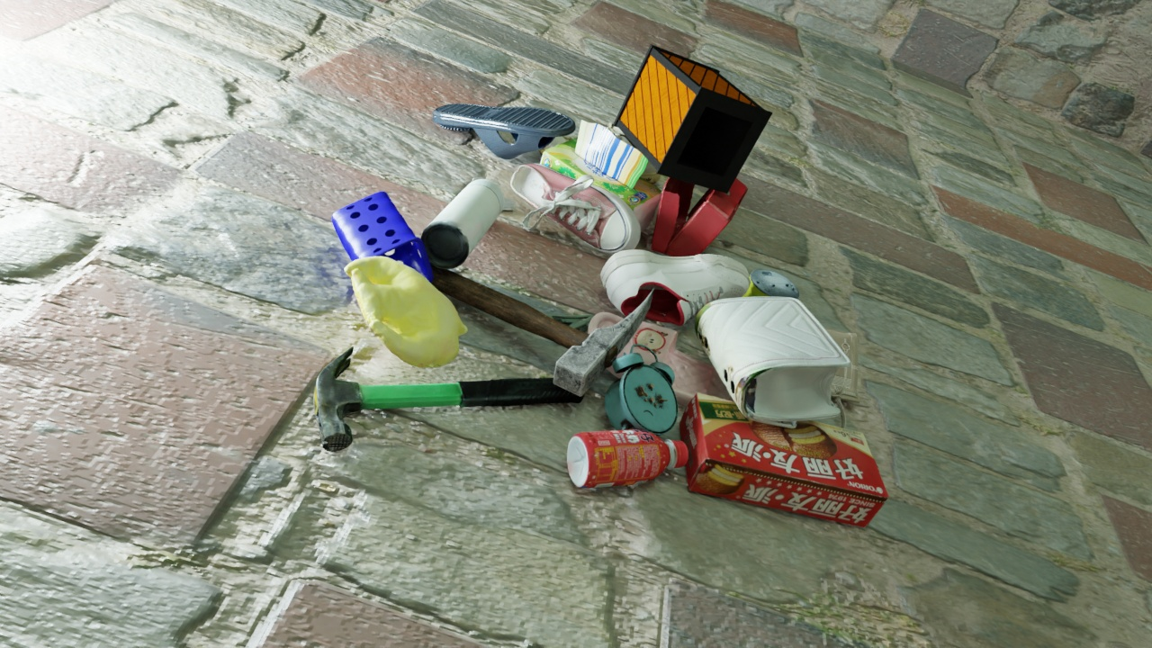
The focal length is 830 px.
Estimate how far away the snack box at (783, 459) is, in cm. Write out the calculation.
Edge pixels: (682, 438), (884, 483)
True size across the line of sight: about 25.2 cm
Size in pixels = sqrt((884 - 682)^2 + (483 - 438)^2) = 207 px
Distance from the camera = focal length * true size / size in pixels = 830 * 25.2 / 207 = 101.0 cm
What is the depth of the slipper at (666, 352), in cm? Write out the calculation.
Edge pixels: (607, 312), (713, 395)
True size across the line of sight: about 17.9 cm
Size in pixels = sqrt((713 - 607)^2 + (395 - 312)^2) = 135 px
Distance from the camera = focal length * true size / size in pixels = 830 * 17.9 / 135 = 110.1 cm
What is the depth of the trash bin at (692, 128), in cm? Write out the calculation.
Edge pixels: (628, 91), (750, 153)
True size across the line of sight: about 21.3 cm
Size in pixels = sqrt((750 - 628)^2 + (153 - 91)^2) = 137 px
Distance from the camera = focal length * true size / size in pixels = 830 * 21.3 / 137 = 129.0 cm
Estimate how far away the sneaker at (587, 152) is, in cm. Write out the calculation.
Edge pixels: (545, 148), (644, 172)
True size across the line of sight: about 18.3 cm
Size in pixels = sqrt((644 - 545)^2 + (172 - 148)^2) = 102 px
Distance from the camera = focal length * true size / size in pixels = 830 * 18.3 / 102 = 148.9 cm
